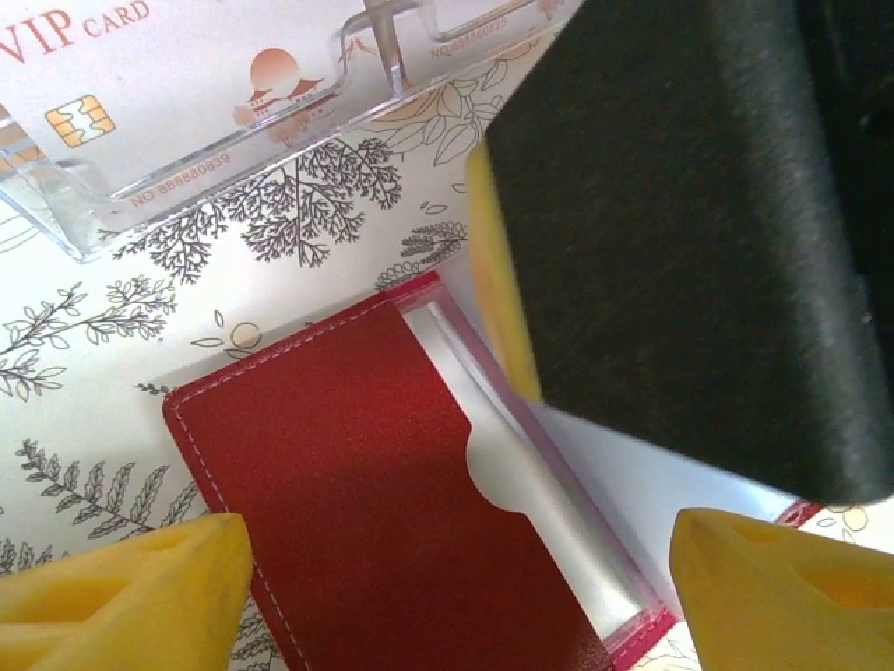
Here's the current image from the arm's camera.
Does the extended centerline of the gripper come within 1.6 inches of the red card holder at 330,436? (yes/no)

Yes

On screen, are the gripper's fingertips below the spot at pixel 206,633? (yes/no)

No

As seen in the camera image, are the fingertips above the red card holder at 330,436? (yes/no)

No

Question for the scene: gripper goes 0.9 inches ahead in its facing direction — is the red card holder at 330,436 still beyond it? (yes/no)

Yes

